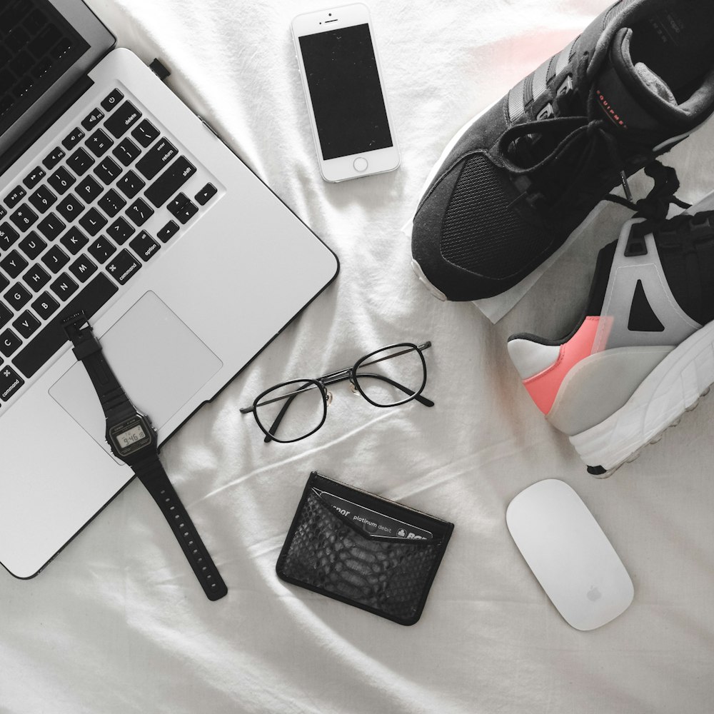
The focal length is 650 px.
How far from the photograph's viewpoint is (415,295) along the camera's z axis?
0.68 metres

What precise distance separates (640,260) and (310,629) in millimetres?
500

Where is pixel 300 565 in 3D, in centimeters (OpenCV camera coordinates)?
(-6, 22, 68)

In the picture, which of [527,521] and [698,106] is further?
[527,521]

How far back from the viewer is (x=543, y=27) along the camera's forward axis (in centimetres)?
69

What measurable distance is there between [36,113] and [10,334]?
7.9 inches

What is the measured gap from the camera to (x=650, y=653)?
0.69 metres

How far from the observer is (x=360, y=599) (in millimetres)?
674

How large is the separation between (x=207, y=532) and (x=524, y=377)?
0.37 metres

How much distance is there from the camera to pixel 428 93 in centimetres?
69

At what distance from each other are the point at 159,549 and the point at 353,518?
21 cm

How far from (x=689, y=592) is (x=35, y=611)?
691 mm

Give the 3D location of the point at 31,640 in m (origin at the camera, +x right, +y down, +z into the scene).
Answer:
(-0.34, 0.30, 0.68)

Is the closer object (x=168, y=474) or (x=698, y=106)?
(x=698, y=106)

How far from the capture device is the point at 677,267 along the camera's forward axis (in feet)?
2.02

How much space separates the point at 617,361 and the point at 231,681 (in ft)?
1.69

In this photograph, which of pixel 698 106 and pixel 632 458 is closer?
pixel 698 106

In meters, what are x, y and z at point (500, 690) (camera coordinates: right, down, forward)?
(0.15, 0.36, 0.69)

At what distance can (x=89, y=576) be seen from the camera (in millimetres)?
680

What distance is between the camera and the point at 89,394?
2.02 ft

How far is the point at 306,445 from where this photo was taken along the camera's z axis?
686 millimetres
